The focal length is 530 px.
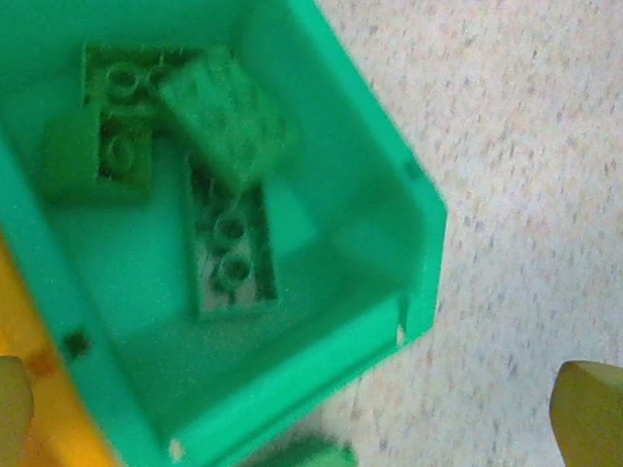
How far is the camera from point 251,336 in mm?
218

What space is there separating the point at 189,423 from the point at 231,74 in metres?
0.12

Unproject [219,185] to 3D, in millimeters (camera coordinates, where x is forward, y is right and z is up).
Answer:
(208, -37, 19)

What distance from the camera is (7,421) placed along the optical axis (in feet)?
0.28

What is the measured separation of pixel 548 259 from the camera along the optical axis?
0.28 meters

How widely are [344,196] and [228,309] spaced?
62 millimetres

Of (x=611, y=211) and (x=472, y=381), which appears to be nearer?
(x=472, y=381)

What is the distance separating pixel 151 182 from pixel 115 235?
2.7 centimetres

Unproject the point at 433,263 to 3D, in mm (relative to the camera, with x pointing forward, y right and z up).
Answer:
(187, 42, -10)

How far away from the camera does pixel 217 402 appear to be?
171 millimetres

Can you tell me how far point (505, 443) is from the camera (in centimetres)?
24.6

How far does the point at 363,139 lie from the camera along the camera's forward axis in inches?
6.94

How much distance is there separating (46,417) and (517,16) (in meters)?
0.32

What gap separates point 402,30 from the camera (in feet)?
0.93

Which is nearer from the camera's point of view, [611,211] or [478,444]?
[478,444]

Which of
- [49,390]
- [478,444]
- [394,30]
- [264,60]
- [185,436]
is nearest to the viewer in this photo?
[49,390]

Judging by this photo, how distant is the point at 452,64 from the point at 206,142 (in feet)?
0.52

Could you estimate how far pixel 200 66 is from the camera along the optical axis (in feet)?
0.63

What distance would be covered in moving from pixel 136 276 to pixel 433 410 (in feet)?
0.46

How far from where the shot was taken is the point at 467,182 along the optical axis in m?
0.27

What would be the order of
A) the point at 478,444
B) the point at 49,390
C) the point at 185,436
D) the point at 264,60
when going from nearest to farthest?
the point at 49,390, the point at 185,436, the point at 264,60, the point at 478,444

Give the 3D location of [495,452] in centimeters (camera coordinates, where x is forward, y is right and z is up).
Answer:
(24.4, 8.1, -9.7)

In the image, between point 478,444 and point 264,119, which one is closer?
point 264,119
